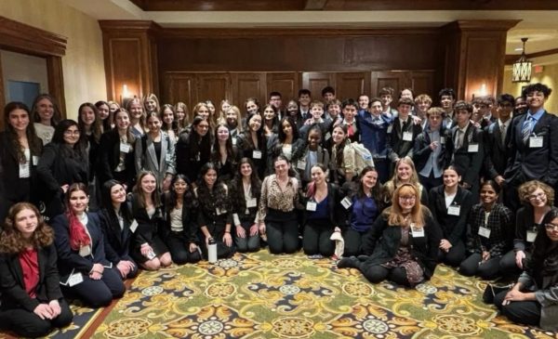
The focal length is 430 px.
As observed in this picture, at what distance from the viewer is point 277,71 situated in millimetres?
7727

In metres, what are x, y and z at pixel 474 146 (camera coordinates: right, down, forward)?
(1.92, -0.23, 4.18)

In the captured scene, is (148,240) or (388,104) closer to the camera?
(148,240)

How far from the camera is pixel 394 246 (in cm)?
360

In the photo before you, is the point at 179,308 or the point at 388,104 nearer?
the point at 179,308

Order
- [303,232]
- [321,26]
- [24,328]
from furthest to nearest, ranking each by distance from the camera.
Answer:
[321,26] > [303,232] > [24,328]

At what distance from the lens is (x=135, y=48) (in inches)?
260

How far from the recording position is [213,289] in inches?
138

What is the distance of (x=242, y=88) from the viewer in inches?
305

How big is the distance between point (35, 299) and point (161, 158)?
1.84m

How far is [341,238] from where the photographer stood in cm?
421

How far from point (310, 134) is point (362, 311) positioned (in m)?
2.08

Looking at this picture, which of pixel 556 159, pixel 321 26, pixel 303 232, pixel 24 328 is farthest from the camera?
pixel 321 26

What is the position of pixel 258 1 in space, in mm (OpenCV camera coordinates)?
(-329, -2645, 6688)

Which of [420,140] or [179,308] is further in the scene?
[420,140]

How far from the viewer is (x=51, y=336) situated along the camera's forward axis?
9.21ft

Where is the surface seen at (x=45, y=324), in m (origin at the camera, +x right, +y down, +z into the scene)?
(-1.53, 1.02, 2.79)

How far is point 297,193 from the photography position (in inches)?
176

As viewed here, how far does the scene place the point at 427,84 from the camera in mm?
7777

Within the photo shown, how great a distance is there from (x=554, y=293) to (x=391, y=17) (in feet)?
17.2

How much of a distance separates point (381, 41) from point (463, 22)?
1.43 metres

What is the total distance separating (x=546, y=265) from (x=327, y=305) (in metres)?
1.52

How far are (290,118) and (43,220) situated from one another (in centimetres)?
270
